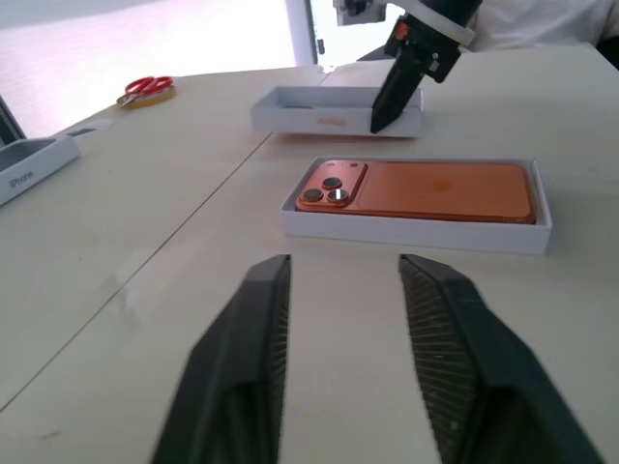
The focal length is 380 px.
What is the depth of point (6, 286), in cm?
29.7
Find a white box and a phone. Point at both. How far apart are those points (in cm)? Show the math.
White box: at (312, 116), depth ≈ 40.2 cm
Phone: at (471, 192), depth ≈ 26.0 cm
Difference in the image plane ≈ 14.4 cm
Depth difference = 40.2 − 26.0 = 14.2 cm
Straight-line distance = √(difference in the image plane² + depth difference²) = √(14.4² + 14.2²) = 20.2 cm
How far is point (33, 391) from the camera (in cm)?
20.9
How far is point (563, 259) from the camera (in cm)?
22.3
